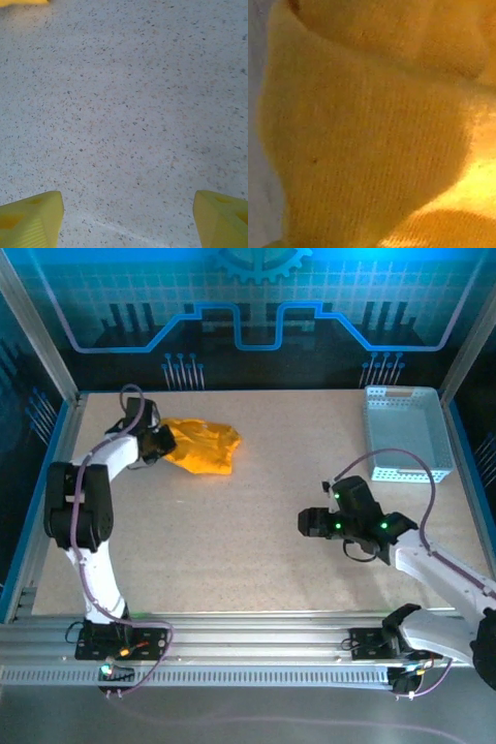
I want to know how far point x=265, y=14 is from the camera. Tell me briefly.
Looks like 14.7 centimetres.

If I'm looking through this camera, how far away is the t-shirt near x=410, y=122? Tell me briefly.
7.7 centimetres.

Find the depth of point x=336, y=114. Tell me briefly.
Approximately 7.4 centimetres.

